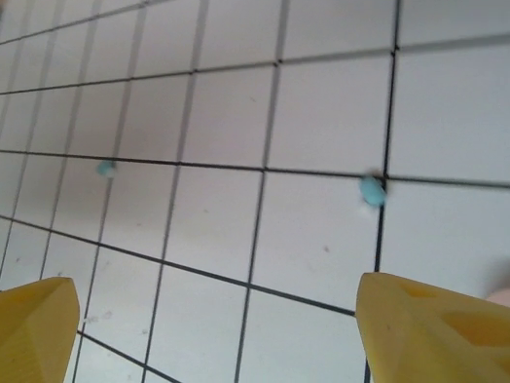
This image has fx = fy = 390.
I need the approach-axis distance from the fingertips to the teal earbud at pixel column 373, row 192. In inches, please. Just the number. 6.5
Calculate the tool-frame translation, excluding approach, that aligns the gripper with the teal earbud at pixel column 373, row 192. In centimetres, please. 11.5 right, then 7.4 down
